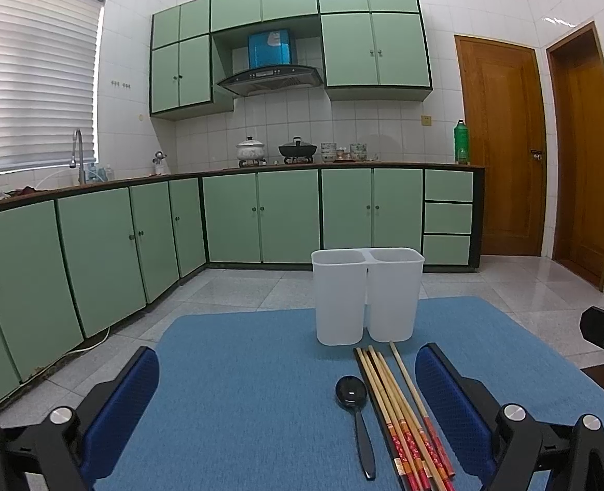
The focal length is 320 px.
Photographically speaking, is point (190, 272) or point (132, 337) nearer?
point (132, 337)

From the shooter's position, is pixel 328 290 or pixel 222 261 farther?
pixel 222 261

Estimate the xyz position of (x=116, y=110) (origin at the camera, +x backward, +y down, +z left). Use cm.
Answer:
(-200.3, -106.6, 142.1)

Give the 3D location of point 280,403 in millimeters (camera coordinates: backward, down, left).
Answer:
(-312, 169, 22)

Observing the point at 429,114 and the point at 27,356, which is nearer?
the point at 27,356

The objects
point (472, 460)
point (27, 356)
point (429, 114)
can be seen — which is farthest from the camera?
point (429, 114)

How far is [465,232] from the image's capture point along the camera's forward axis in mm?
2077

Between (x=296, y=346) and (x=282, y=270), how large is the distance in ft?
6.45

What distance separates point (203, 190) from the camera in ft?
7.81

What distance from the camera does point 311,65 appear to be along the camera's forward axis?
97.44 inches

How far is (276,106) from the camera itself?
263.6 centimetres

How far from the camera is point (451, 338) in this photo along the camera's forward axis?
41.9 cm

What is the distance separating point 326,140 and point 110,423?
108.19 inches

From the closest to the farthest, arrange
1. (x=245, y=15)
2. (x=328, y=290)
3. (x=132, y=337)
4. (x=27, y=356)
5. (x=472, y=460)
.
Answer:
(x=472, y=460), (x=328, y=290), (x=27, y=356), (x=132, y=337), (x=245, y=15)

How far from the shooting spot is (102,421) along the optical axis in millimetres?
62

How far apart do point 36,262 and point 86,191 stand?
0.43 m

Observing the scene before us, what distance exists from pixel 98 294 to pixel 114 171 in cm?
116.8

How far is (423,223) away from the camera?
2.13m

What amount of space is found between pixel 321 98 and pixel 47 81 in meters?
2.15

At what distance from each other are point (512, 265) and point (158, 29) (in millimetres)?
3730

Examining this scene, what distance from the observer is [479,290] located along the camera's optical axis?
5.991 feet

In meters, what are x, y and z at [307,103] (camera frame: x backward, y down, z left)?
(-2.582, -1.237, -0.059)

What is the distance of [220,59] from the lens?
7.740ft
